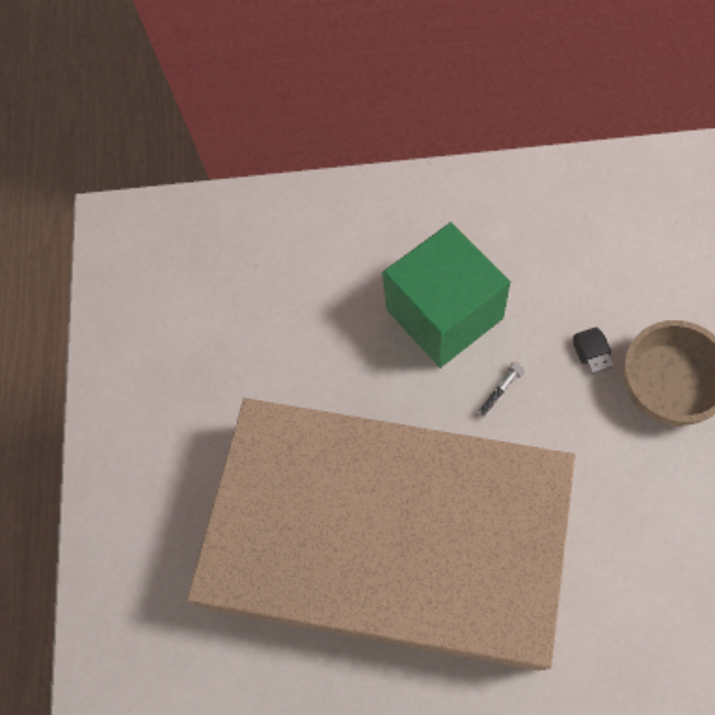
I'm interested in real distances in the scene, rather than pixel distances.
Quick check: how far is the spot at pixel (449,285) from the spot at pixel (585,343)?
99 millimeters
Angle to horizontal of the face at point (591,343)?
1 degree
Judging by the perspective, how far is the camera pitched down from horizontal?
67 degrees
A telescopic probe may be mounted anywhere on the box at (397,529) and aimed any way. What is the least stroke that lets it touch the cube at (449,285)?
55 millimeters
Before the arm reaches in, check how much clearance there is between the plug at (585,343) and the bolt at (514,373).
36 millimeters
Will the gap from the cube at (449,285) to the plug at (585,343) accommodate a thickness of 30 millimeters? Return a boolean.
true
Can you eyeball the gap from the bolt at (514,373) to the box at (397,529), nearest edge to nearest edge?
27 millimeters
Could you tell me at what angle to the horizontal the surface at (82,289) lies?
0 degrees
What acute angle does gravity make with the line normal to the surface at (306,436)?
0 degrees
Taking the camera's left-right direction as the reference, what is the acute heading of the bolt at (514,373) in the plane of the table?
50 degrees
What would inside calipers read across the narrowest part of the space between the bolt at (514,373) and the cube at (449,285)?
27 millimeters
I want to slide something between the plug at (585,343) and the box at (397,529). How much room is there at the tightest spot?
68 millimeters
